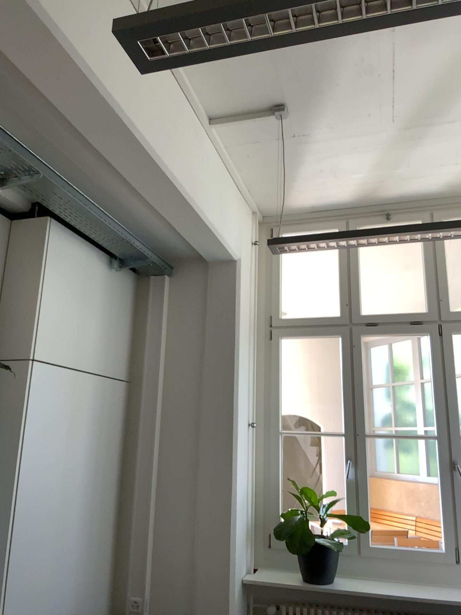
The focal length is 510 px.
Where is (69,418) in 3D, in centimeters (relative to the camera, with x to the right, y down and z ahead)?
(-93, 68, 300)

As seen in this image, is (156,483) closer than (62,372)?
No

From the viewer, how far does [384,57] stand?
2.46 meters

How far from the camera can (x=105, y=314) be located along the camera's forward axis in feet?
11.4

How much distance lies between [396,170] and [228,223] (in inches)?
47.0

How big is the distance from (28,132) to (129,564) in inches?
107

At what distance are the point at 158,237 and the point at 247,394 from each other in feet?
4.14

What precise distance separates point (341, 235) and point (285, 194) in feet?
4.59

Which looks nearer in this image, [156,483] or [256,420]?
[156,483]

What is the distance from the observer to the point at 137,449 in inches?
141

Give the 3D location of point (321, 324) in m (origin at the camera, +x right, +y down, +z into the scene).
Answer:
(0.71, 0.18, 3.97)

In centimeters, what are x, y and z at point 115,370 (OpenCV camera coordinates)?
(-80, 48, 359)

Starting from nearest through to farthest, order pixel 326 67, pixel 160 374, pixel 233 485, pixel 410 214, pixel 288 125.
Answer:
pixel 326 67
pixel 288 125
pixel 233 485
pixel 160 374
pixel 410 214

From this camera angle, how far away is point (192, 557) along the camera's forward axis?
10.6 feet

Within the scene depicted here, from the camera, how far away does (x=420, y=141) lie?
3154mm

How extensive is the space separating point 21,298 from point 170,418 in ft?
4.37

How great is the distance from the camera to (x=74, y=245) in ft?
10.3

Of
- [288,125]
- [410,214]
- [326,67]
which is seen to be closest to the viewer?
[326,67]

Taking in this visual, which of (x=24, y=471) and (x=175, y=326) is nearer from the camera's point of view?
(x=24, y=471)

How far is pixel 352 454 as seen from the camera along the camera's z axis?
362cm

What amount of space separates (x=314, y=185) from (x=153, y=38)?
2.66m

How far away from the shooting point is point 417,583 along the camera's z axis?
3318 mm

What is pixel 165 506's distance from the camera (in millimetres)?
3396
